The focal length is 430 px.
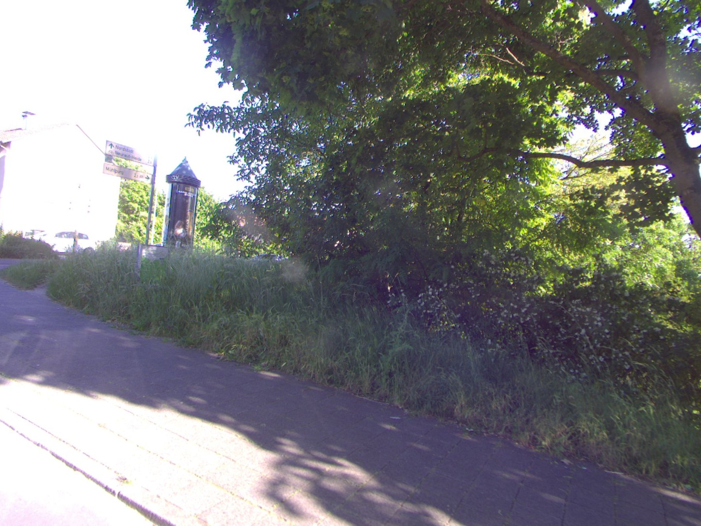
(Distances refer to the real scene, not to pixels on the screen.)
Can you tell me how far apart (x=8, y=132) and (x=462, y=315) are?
46.8 m

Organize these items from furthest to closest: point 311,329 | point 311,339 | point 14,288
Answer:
point 14,288
point 311,329
point 311,339

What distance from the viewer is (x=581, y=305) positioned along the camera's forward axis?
661 cm

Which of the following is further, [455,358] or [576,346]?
[576,346]

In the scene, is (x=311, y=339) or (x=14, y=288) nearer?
(x=311, y=339)

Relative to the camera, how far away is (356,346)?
6168 mm

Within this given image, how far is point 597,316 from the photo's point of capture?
20.8 ft

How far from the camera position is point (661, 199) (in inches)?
275

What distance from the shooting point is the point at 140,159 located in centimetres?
861

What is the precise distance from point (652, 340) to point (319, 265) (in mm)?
5621

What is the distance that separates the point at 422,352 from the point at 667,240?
2968 centimetres

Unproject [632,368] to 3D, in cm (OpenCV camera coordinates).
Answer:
(372, 134, 574)

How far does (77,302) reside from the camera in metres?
8.00

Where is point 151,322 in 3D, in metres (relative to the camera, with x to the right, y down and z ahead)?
(-3.22, 0.93, 6.91)

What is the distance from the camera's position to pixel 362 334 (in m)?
5.88

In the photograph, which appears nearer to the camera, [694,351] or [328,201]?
[694,351]

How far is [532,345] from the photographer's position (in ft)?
23.8

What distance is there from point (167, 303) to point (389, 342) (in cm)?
392

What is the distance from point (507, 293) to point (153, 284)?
21.5 feet

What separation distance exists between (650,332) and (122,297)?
8.28m

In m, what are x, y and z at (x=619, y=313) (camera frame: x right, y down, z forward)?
(3.71, 0.67, 6.00)

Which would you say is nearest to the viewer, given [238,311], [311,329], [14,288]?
[311,329]

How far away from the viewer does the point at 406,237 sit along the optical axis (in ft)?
24.8
